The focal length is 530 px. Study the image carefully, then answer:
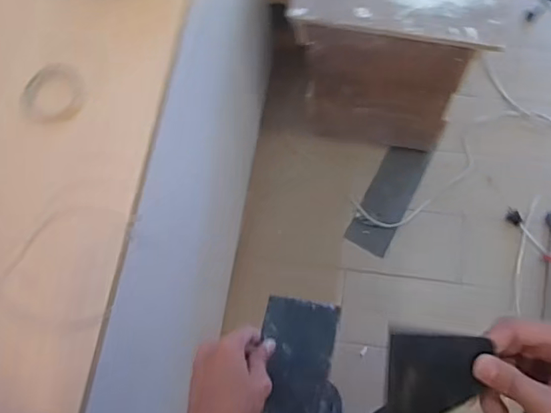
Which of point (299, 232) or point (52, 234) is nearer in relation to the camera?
point (52, 234)

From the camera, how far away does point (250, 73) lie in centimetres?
151.6

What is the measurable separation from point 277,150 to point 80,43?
80.6 cm

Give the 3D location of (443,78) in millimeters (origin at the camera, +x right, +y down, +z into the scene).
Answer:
(430, -326, 1301)

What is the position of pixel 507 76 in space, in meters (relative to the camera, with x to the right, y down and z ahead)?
(0.833, -0.464, 1.804)

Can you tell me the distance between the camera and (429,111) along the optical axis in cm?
141.6

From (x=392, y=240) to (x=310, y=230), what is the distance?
0.822 feet

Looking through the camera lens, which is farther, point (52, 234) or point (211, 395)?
point (52, 234)

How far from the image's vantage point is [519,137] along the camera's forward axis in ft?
5.05

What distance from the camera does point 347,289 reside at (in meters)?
1.55

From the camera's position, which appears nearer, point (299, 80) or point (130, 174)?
point (130, 174)

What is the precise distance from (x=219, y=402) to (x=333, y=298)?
1.06 metres

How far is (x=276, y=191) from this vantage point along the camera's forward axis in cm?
157.9

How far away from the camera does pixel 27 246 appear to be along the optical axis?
0.77 meters

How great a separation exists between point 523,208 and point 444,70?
52.4cm

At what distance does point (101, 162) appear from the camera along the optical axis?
0.80 meters

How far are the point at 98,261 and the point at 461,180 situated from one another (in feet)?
3.82

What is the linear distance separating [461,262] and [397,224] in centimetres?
21.9

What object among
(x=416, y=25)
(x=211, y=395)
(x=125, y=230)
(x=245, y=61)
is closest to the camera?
(x=211, y=395)

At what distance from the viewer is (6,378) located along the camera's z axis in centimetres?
72.8

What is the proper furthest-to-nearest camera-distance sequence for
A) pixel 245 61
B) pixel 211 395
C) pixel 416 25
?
1. pixel 245 61
2. pixel 416 25
3. pixel 211 395

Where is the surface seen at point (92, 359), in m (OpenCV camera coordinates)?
(-0.231, 0.193, 0.718)

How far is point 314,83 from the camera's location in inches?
57.84
